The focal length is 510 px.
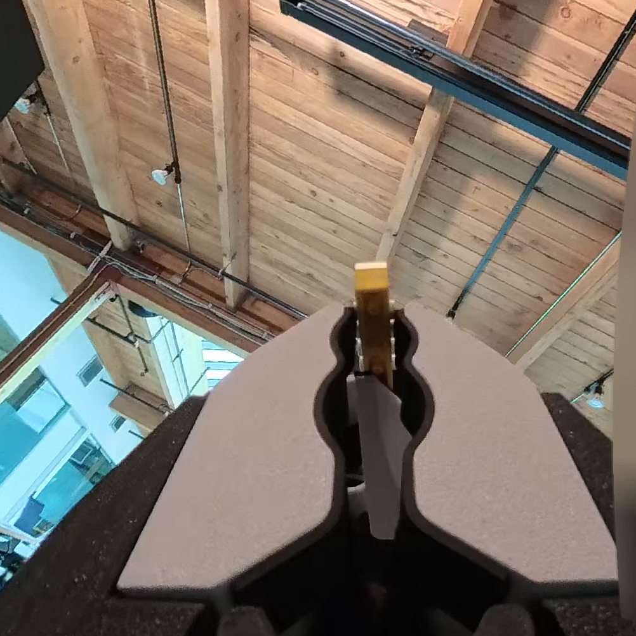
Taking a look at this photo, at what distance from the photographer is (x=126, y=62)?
12.470 feet

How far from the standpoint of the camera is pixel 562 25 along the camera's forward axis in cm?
219.0

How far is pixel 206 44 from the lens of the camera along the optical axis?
332.3 centimetres

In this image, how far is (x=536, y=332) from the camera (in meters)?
3.414
